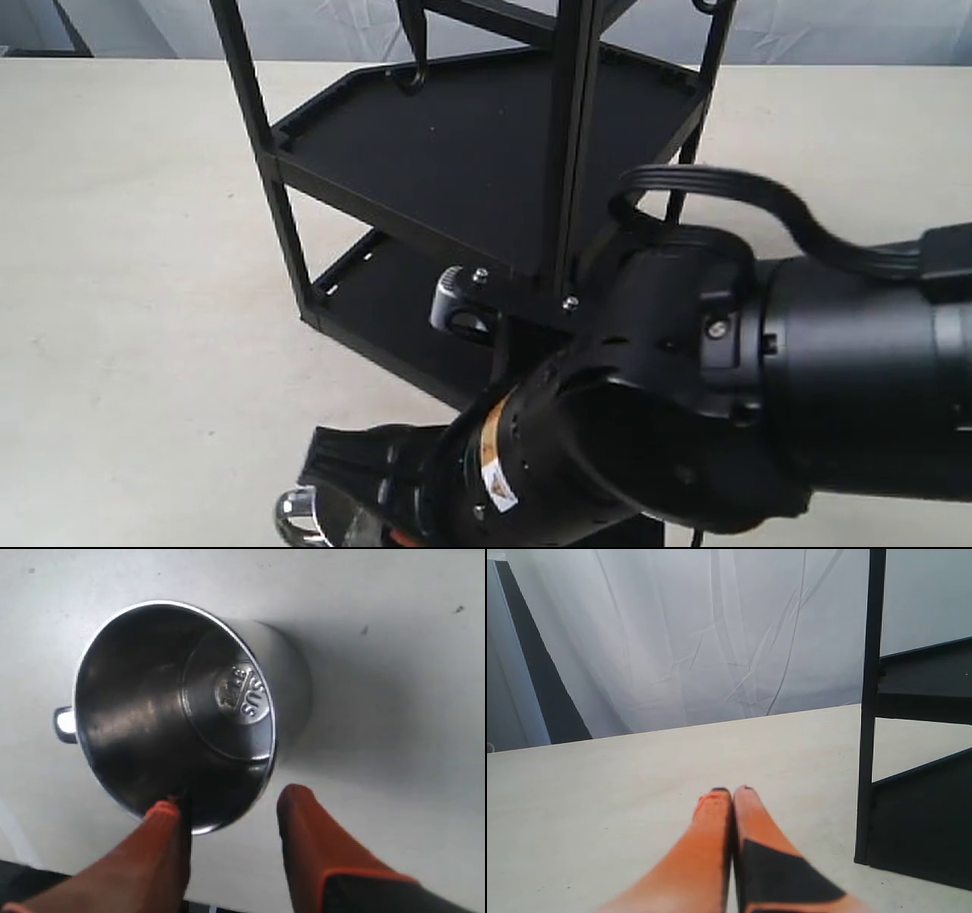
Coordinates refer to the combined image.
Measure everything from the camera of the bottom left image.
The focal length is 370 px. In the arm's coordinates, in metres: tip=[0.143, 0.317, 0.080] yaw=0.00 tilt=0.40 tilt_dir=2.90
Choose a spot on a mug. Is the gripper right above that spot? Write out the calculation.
Mug: pixel (174, 708)
Spot straight below the gripper: (299, 738)
Gap right in the picture ≈ -0.066 m
Gap up in the picture ≈ 0.011 m
Picture right, in the arm's axes = (cos(yaw), sin(yaw)) = (cos(0.00), sin(0.00)) = (1.000, 0.000)
Picture up, in the arm's axes = (-sin(yaw), cos(yaw)) = (0.000, 1.000)
Move = gap right · picture right + gap up · picture up = -0.066 · (1.000, 0.000) + 0.011 · (0.000, 1.000) = (-0.066, 0.011) m
New position = tip + move = (0.143, 0.317) + (-0.066, 0.011) = (0.077, 0.328) m
Distance to move = √((-0.066)² + 0.011²) = 0.067 m
Lined up (within 0.02 m)? 0.067 ≥ 0.02, so no
